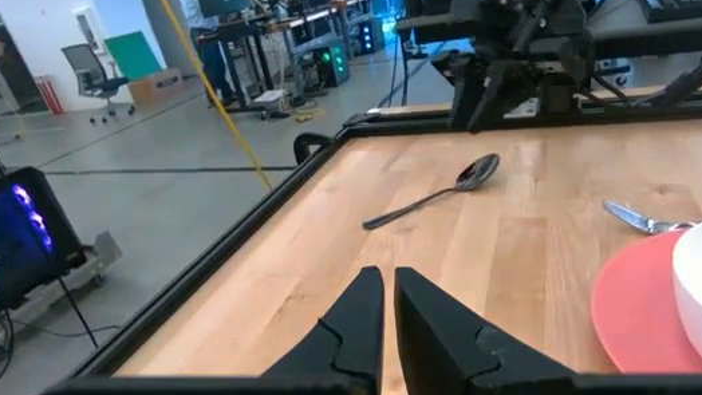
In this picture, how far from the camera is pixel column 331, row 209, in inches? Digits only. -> 23.4
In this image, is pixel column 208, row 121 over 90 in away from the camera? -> Yes
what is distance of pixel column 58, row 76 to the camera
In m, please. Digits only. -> 5.783
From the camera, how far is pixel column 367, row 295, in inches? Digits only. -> 3.4
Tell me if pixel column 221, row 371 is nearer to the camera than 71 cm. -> Yes
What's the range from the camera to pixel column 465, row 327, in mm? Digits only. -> 72
